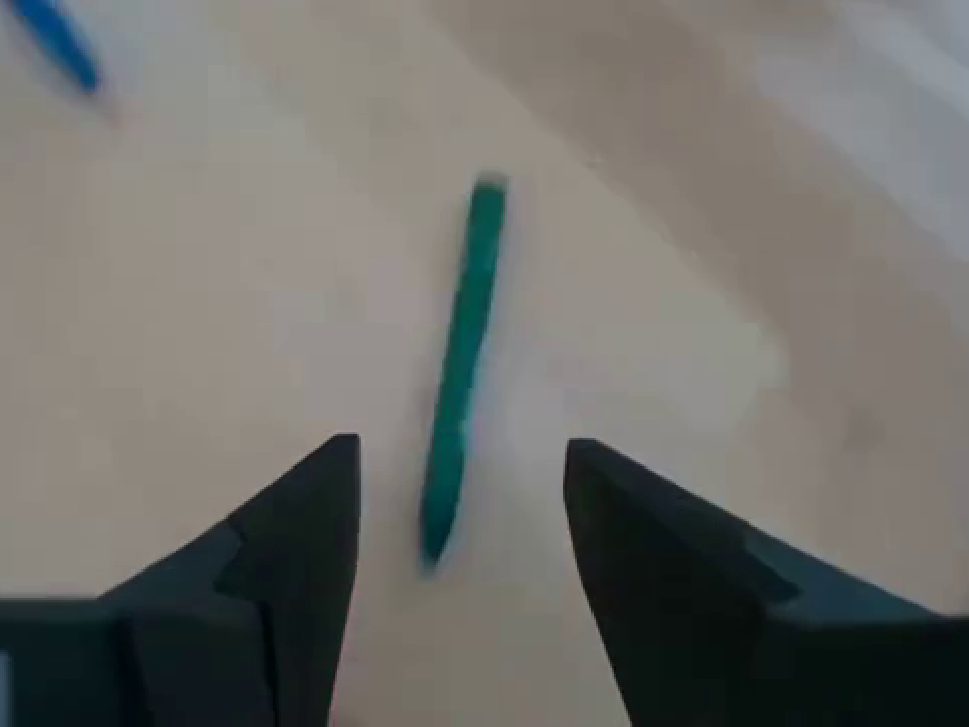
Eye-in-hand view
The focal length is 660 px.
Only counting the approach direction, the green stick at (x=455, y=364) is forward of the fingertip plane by 0.043 meters.
